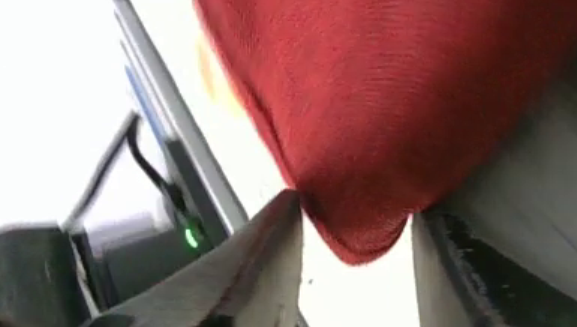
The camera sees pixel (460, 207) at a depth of 0.136 m.
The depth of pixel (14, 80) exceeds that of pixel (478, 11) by 0.539 m.
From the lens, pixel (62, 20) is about 0.616 m away.
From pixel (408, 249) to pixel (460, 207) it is 0.035 m.
